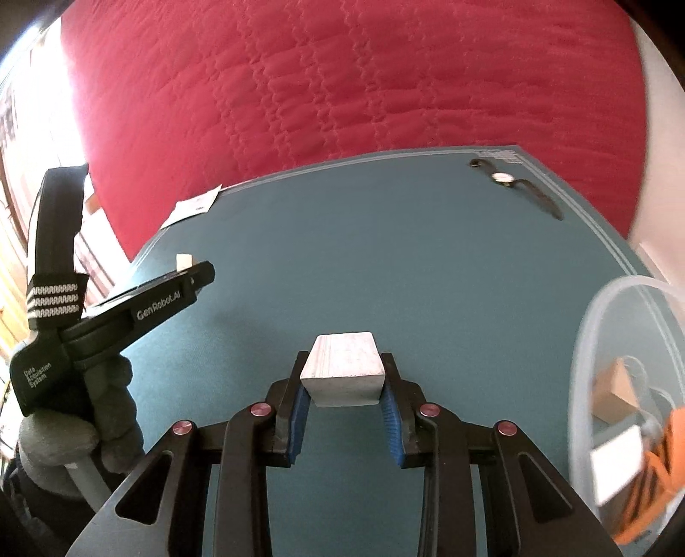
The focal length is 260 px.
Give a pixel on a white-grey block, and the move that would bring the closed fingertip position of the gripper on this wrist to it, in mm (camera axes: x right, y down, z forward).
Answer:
[342,369], offset (-1, -7, -32)

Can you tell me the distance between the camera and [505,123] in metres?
0.369

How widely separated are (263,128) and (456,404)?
553 millimetres

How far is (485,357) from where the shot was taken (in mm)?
148

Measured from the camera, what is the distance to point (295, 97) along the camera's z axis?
1.319 ft

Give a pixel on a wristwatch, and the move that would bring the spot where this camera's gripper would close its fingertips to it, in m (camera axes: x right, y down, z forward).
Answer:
(510, 181), offset (0.225, -0.183, 0.151)

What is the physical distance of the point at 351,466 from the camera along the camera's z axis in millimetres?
122

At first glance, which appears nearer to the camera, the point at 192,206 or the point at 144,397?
the point at 144,397

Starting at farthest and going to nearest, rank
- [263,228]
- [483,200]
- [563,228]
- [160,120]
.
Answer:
1. [160,120]
2. [263,228]
3. [483,200]
4. [563,228]

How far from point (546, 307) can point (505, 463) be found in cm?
16.0

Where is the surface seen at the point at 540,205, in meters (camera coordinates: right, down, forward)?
(0.244, -0.105, 0.246)

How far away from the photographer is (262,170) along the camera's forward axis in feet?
1.670

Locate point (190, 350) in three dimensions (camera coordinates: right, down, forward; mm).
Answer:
(-138, 54, 209)

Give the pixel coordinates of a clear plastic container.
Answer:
(599,343)

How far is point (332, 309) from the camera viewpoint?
0.207m

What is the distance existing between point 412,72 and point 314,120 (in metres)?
0.211

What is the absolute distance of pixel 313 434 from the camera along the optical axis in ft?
0.460

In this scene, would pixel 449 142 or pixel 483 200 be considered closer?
pixel 483 200

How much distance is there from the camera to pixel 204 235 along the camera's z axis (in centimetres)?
37.4

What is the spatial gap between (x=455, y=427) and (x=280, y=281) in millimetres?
210
